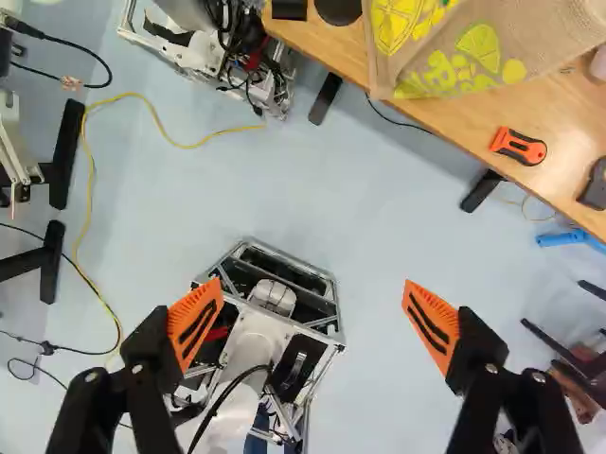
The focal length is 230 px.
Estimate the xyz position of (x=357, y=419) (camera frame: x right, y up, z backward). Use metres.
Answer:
(0.324, -1.314, -1.600)

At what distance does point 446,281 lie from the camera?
1.30 metres

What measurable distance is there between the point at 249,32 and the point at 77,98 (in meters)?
1.07

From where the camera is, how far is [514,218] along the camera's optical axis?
118.7 centimetres

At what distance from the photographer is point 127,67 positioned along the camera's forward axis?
1.03 metres

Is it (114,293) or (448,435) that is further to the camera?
(448,435)

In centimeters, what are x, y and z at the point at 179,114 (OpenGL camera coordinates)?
(-64.2, 58.6, -108.7)

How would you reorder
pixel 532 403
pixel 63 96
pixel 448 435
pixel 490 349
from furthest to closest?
pixel 448 435 → pixel 63 96 → pixel 490 349 → pixel 532 403

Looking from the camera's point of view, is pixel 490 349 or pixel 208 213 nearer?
pixel 490 349

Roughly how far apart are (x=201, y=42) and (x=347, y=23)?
415 millimetres

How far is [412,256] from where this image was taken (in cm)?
126.2

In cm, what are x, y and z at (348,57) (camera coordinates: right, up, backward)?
(6.8, 32.7, -41.1)

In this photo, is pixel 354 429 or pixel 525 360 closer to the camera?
pixel 525 360

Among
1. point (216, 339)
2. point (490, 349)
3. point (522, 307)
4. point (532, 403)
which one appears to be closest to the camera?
point (532, 403)

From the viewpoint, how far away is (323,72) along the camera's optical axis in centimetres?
102.4

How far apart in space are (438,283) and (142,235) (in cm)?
170.7

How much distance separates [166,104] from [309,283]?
1112 millimetres

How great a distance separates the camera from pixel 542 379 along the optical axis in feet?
0.31

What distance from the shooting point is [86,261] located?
4.325 ft

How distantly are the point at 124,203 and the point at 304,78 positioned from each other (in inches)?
44.88

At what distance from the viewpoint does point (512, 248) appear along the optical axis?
48.53 inches

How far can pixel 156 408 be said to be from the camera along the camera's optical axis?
8.8cm

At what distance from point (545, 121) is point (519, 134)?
0.06m
